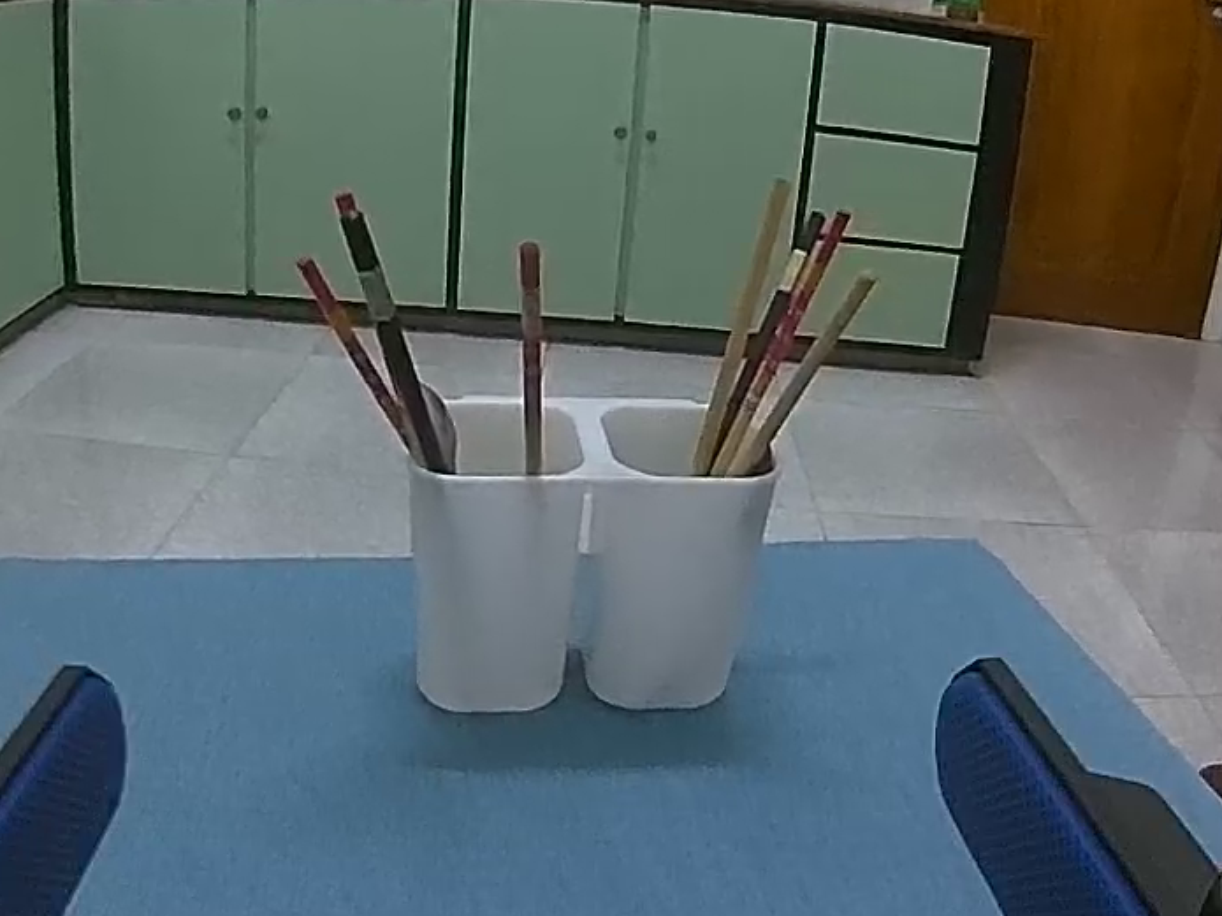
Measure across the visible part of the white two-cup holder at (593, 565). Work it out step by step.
Actual size ≈ 13.9 cm
Opposite edges: (414, 553), (758, 553)
Size in the image = 758 - 414 = 344 px
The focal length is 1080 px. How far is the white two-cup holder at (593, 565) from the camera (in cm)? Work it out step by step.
Depth = focal length * actual size / size in the image = 1080 * 13.9 / 344 = 43.6 cm
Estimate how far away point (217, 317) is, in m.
2.41
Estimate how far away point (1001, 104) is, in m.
2.07
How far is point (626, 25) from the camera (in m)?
2.10
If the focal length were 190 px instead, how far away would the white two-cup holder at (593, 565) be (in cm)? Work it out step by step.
Depth = focal length * actual size / size in the image = 190 * 13.9 / 344 = 7.7 cm
